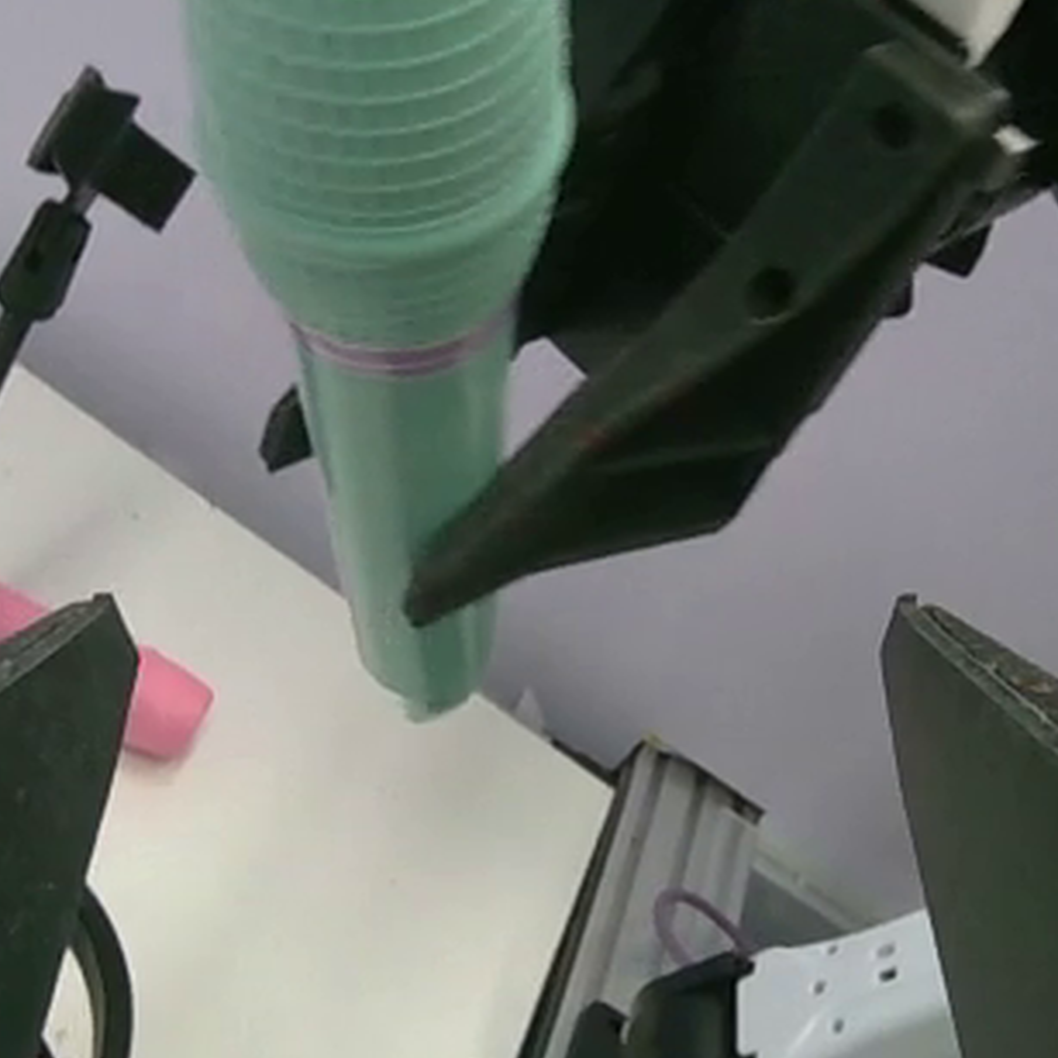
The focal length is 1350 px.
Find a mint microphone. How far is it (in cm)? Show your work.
Position in the image: (380, 246)
Opposite edges: (246, 253), (547, 222)
Apparent size = √((547 - 246)² + (253 - 222)²) = 303 px
Actual size ≈ 3.6 cm
Depth = focal length × actual size / apparent size = 1350 × 3.6 / 303 = 16.0 cm
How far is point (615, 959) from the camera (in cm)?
72.1
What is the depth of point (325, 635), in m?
0.78
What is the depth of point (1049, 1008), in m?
0.10
